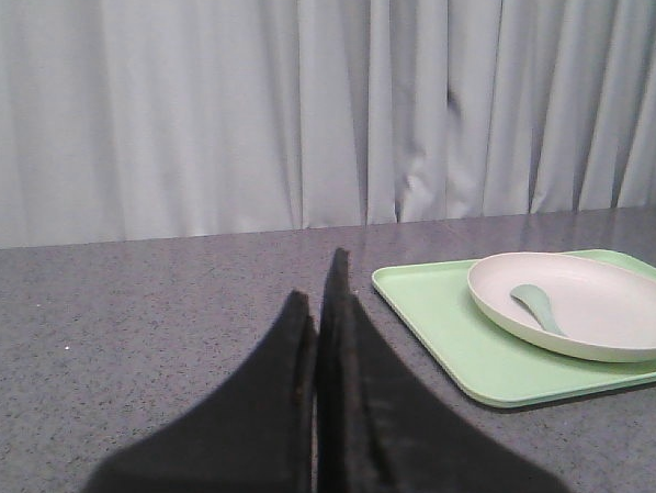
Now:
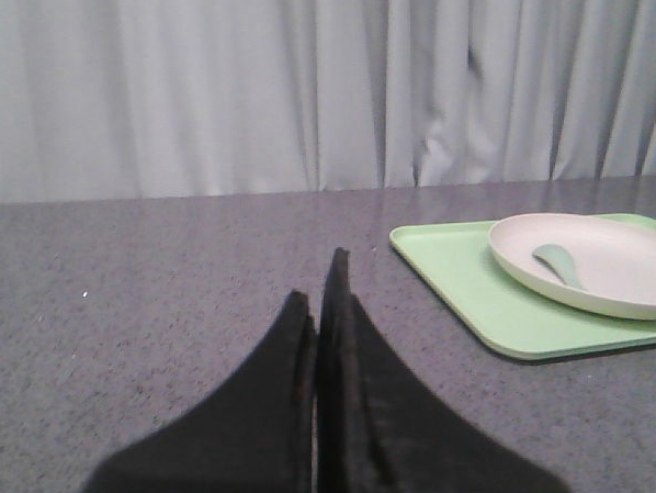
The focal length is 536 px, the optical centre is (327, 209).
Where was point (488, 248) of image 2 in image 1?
[468, 290]
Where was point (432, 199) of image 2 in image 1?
[414, 236]
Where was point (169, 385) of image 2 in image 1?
hidden
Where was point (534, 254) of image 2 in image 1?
[512, 295]
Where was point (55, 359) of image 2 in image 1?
[36, 420]
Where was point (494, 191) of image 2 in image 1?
[474, 226]
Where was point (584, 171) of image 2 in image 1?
[561, 204]
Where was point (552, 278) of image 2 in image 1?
[529, 321]
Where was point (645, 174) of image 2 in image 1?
[621, 206]
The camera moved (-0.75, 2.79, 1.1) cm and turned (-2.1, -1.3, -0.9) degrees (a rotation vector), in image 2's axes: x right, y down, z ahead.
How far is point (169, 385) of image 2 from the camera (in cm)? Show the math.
In image 1: hidden, so can't triangulate
Depth by eye ≈ 39.2 cm
